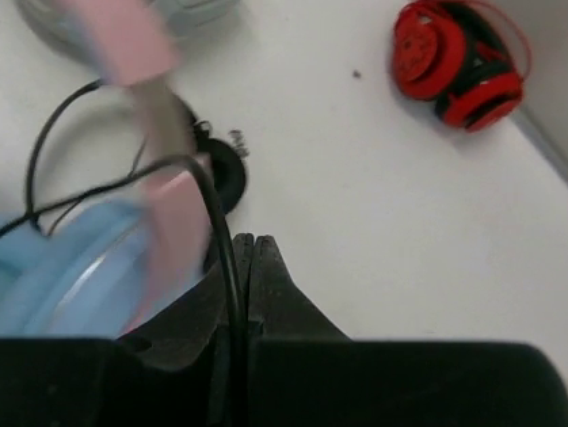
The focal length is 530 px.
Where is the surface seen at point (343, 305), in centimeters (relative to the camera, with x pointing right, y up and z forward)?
(5.5, -8.4, 49.9)

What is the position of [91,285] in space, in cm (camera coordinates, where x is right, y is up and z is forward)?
(-6.3, -2.3, 17.4)

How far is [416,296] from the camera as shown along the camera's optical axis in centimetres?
53.6

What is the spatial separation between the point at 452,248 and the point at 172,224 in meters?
0.464

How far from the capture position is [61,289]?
17.5 centimetres

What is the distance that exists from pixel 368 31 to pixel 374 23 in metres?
0.018

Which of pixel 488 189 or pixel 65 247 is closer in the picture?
pixel 65 247

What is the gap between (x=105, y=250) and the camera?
0.577 ft

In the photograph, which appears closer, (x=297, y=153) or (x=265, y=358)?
(x=265, y=358)

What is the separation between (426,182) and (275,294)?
19.92 inches

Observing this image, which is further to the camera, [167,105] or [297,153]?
[297,153]

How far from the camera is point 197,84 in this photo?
1.604 feet

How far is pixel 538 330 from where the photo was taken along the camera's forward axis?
594mm

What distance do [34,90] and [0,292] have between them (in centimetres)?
25.9

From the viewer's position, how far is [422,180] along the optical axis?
22.63 inches

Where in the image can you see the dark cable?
[233,279]

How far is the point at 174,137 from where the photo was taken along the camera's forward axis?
0.152m

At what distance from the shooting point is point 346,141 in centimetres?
54.6
